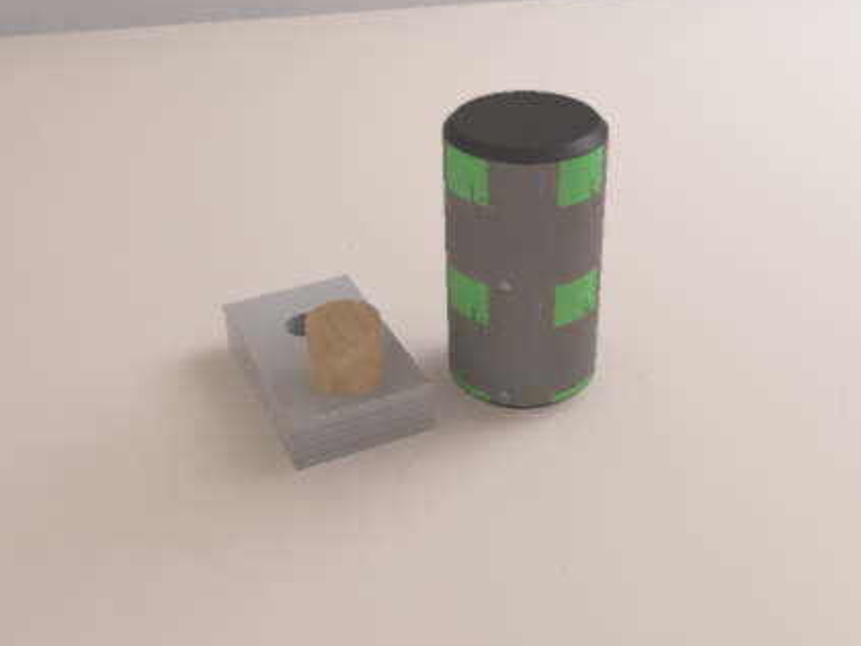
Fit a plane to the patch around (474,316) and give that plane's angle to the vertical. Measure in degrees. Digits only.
0
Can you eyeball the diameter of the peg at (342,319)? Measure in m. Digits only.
0.03
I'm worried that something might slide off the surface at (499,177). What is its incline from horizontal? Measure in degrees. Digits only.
90
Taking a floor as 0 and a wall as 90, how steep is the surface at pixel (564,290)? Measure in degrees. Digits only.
90
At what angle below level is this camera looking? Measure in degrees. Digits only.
33
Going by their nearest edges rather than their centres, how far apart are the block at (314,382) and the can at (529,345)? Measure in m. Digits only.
0.02
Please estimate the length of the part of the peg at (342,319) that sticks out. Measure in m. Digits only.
0.03
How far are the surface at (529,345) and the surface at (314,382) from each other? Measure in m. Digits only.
0.09
